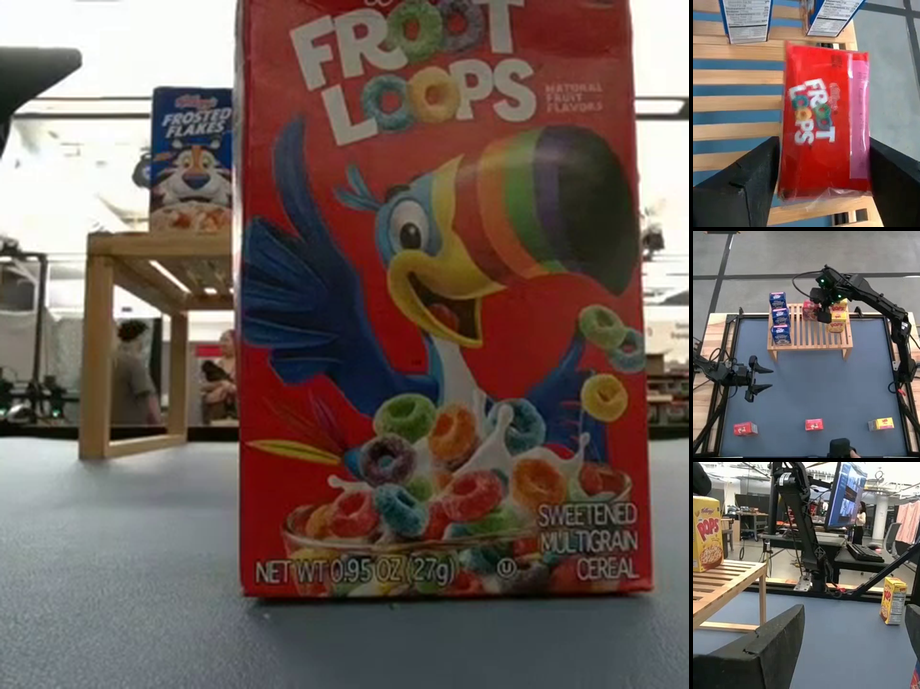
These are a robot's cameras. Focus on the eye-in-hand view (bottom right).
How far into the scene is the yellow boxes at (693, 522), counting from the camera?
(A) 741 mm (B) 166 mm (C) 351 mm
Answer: (C)
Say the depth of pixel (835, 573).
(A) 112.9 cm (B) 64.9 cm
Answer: (A)
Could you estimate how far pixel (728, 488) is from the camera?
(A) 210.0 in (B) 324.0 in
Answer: (A)
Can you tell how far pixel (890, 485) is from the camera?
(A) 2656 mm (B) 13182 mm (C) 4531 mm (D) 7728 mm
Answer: (C)
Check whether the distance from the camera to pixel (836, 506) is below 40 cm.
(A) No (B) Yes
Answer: (A)
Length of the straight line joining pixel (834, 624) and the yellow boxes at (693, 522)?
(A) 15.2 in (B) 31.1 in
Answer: (A)
